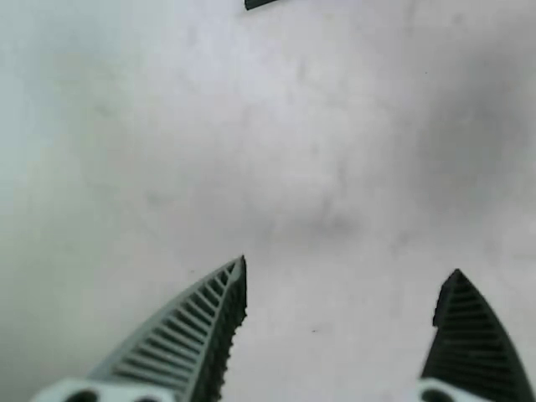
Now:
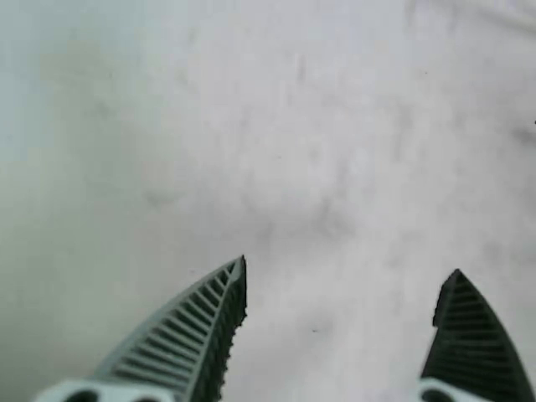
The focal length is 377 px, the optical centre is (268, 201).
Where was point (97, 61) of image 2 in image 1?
[98, 61]
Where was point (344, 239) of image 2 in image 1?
[344, 239]
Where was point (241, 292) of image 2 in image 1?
on the gripper
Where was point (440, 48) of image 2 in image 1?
[440, 49]
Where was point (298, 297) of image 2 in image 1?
[298, 297]
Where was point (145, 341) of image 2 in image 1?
[145, 341]
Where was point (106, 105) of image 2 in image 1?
[107, 104]
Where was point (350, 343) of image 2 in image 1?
[350, 343]
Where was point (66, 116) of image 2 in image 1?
[66, 116]
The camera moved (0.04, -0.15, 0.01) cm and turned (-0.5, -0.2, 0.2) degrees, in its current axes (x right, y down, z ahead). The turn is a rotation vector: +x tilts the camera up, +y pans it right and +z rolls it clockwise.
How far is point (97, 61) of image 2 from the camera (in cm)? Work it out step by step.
Match in image 1: (98, 61)
Lens distortion: small
Corrected for the turn = (98, 61) rotated by (0.5, 0.2, -0.2) degrees = (99, 58)
Shift in y = 58 - 61 = -3 px, too small to triangulate
Depth ≈ 17.7 cm
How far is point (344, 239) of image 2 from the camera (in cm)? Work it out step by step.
Match in image 1: (344, 239)
Lens distortion: small
Corrected for the turn = (344, 239) rotated by (0.5, 0.2, -0.2) degrees = (345, 235)
Shift in y = 235 - 239 = -4 px, too small to triangulate
Depth ≈ 16.0 cm
